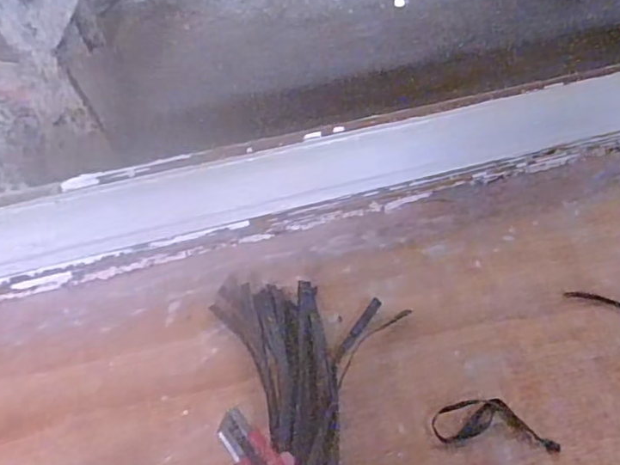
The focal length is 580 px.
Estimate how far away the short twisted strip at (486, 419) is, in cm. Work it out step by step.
Edge pixels: (433, 434), (559, 443)
Actual size: about 12.0 cm
Size in the image = sqrt((559 - 433)^2 + (443 - 434)^2) = 126 px
Distance = focal length * actual size / size in the image = 580 * 12.0 / 126 = 55.2 cm
